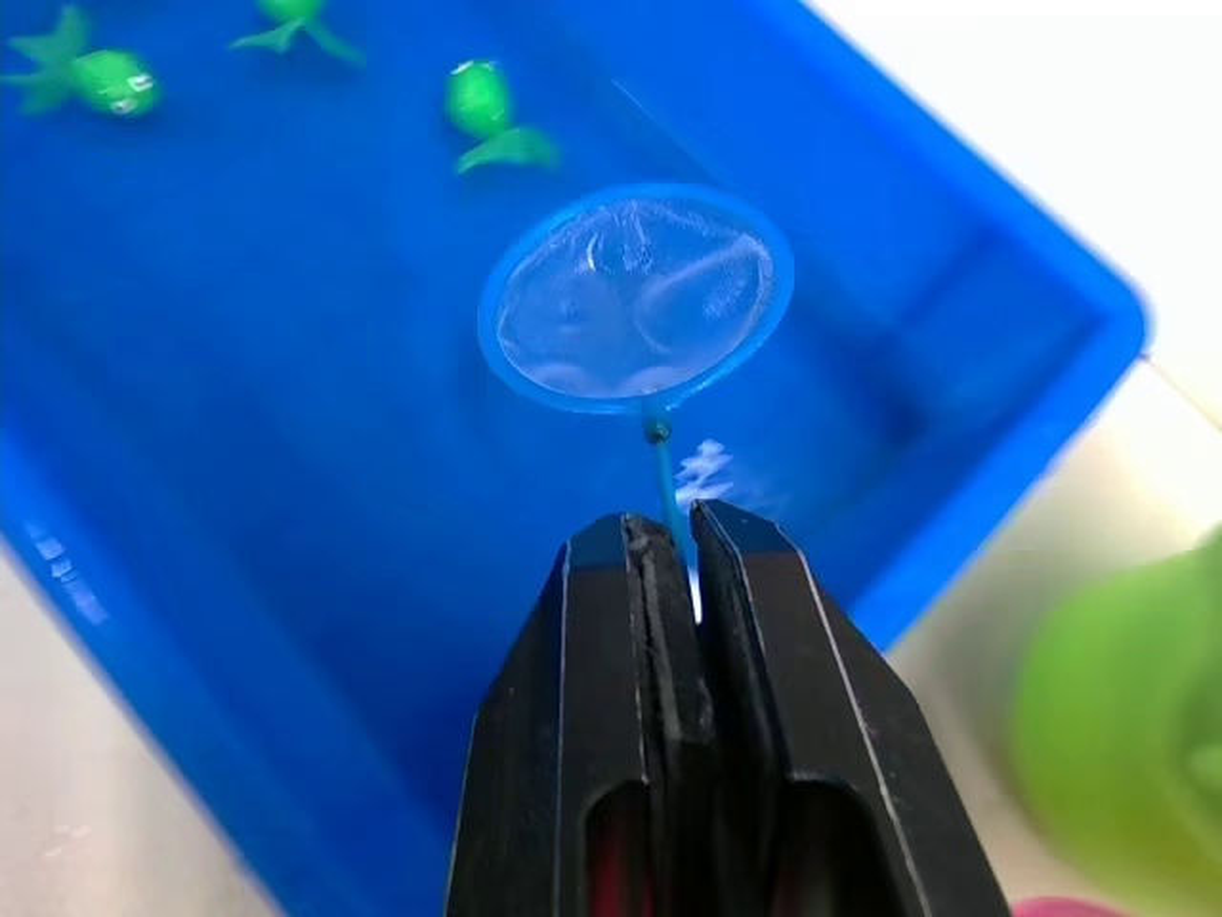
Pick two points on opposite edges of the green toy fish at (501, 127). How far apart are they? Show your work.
Actual size ≈ 2.9 cm
Opposite edges: (498, 69), (504, 163)
Apparent size = √((504 − 498)² + (163 − 69)²) = 94 px
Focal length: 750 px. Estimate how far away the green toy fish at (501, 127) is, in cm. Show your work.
Distance = focal length × actual size / apparent size = 750 × 2.9 / 94 = 23.1 cm
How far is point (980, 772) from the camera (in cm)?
19.7
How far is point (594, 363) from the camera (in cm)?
18.1
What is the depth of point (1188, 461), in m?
0.231
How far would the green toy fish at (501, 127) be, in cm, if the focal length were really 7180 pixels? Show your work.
Distance = focal length × actual size / apparent size = 7180 × 2.9 / 94 = 221.5 cm
